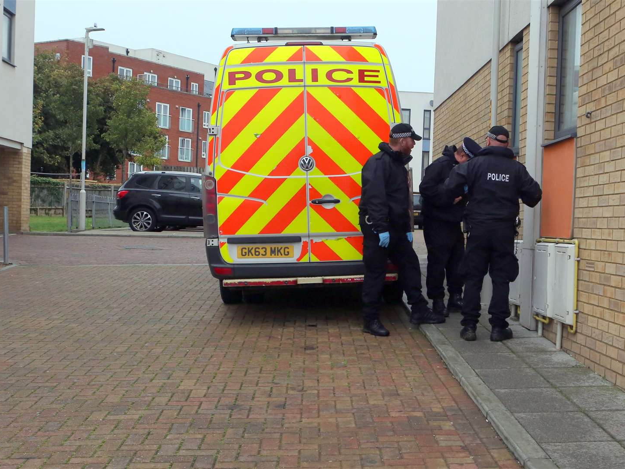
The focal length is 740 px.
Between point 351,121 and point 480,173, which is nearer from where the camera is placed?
point 480,173

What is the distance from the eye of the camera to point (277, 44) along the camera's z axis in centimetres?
758

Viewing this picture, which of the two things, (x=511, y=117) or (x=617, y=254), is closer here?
(x=617, y=254)

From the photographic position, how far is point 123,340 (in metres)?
6.89

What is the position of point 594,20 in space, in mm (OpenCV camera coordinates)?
(2144, -1623, 5586)

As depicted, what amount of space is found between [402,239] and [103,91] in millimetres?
42546

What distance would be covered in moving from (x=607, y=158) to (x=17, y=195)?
19.2 m

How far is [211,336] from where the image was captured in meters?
7.05

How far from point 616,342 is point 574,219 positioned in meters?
1.20

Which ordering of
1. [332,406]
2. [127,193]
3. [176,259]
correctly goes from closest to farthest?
[332,406], [176,259], [127,193]

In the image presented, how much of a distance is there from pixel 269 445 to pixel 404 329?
345cm

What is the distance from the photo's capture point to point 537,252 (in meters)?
6.38

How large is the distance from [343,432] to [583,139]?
3069mm

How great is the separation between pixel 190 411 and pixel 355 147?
3.55 m

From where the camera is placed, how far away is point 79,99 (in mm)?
42896

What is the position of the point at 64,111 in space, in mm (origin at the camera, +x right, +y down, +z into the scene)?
(-14273, -7093, 42524)

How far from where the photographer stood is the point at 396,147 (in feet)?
23.0

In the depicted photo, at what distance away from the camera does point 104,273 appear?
39.9ft

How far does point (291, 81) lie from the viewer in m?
7.41

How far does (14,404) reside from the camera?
486cm

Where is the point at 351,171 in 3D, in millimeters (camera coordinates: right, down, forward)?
(393, -631, 7362)

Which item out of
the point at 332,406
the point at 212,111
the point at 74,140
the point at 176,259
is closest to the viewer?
the point at 332,406
